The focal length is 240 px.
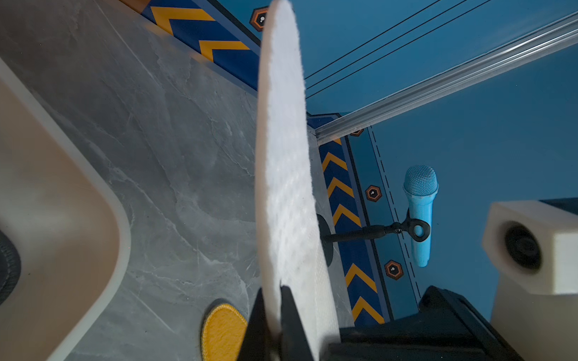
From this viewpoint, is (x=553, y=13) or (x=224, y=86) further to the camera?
(x=553, y=13)

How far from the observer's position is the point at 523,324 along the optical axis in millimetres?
131

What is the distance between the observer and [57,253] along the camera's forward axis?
0.174 meters

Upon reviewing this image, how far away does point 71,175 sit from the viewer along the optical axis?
0.153m

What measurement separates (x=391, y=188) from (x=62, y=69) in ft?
2.310

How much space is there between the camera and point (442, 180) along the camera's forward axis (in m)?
0.625

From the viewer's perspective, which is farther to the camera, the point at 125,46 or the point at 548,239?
the point at 125,46

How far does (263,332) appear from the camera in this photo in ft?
0.229

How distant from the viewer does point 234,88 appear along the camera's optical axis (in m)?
0.443

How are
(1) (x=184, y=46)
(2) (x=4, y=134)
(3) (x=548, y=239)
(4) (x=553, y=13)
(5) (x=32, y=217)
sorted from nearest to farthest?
(3) (x=548, y=239)
(2) (x=4, y=134)
(5) (x=32, y=217)
(1) (x=184, y=46)
(4) (x=553, y=13)

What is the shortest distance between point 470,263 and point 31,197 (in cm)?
75.3

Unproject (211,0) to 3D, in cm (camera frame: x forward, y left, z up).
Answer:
(32.4, 11.3, 24.6)

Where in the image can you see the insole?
[284,176]

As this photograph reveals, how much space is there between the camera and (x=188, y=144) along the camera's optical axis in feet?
1.041

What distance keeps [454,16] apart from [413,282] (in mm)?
562

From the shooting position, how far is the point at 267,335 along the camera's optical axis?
0.070m

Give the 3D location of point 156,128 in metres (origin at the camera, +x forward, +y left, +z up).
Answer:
(0.283, 0.166, 0.061)

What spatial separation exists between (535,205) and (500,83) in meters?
0.650
